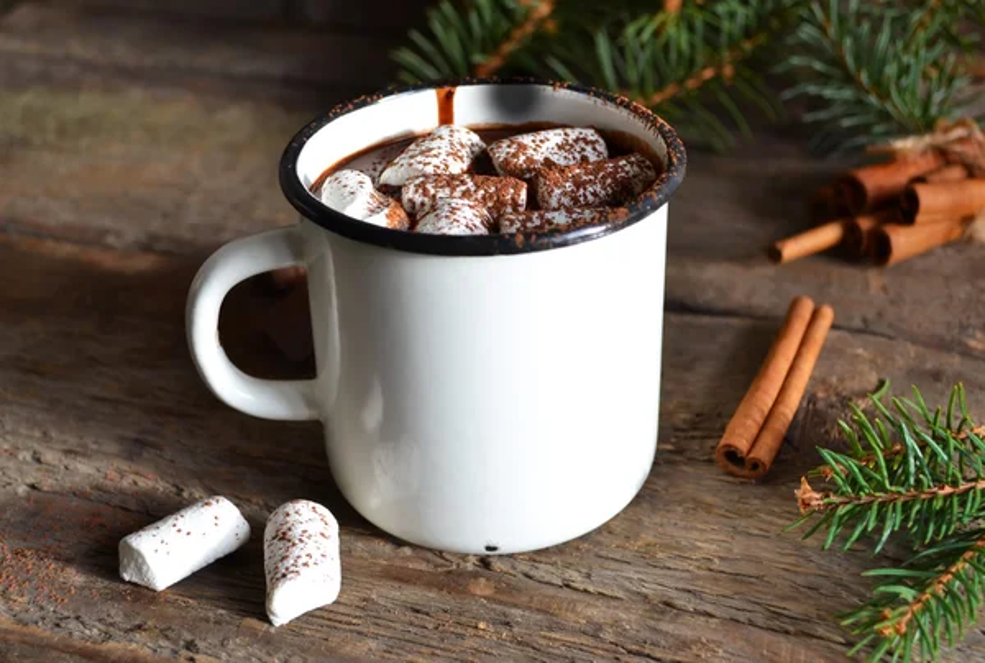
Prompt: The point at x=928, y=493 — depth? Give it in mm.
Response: 375

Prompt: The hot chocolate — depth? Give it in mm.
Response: 386

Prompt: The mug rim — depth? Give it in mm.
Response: 350

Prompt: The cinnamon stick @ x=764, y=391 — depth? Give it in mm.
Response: 434

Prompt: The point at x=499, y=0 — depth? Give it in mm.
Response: 555

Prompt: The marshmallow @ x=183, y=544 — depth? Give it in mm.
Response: 385

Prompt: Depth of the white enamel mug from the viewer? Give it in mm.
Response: 363

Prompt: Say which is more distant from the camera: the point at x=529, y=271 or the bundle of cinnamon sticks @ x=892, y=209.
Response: bundle of cinnamon sticks @ x=892, y=209

